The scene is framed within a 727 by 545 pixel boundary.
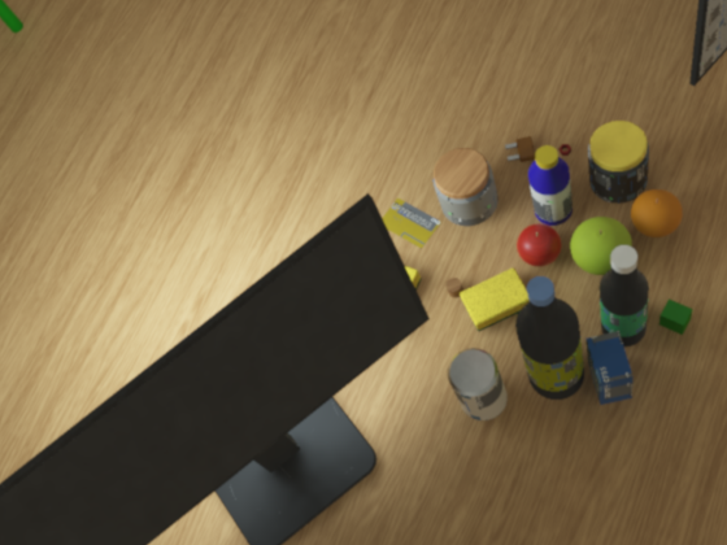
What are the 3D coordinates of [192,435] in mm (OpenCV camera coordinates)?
(-202, 193, 1127)

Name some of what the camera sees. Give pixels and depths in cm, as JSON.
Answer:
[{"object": "sponge", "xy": [495, 299], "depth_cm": 138.4}, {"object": "card", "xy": [410, 222], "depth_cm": 150.0}, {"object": "bottle", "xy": [551, 187], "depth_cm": 134.1}, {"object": "block", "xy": [675, 317], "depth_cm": 130.4}]

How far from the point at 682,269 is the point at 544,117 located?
12.93 inches

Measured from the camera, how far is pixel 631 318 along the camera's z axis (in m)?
1.248

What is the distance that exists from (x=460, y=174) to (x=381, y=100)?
279 millimetres

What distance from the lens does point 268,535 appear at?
1.337 metres

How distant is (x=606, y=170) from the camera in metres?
1.357

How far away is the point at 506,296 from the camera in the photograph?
1381 millimetres

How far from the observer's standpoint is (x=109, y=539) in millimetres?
1186

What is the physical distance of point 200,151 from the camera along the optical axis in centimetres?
165.7

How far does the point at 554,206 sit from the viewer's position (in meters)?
1.388

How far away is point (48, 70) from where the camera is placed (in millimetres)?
1827

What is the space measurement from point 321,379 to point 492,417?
0.852ft

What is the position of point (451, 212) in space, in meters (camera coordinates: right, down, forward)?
(0.131, -0.091, 1.441)
